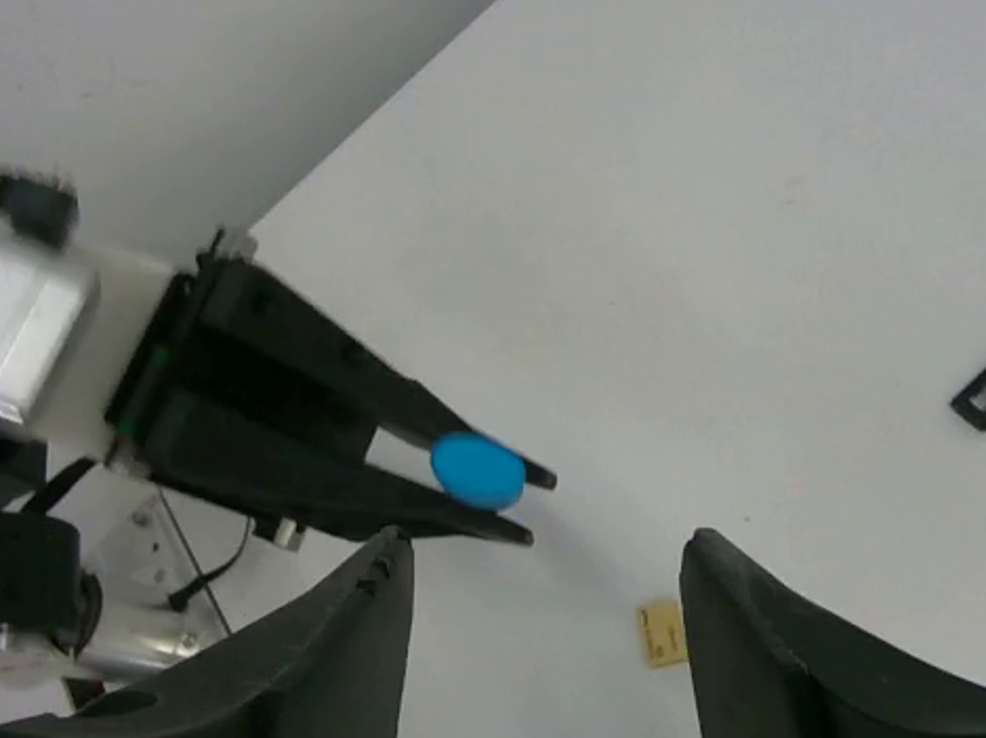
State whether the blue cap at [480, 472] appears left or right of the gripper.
Should be left.
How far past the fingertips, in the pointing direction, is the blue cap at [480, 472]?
54 mm forward.
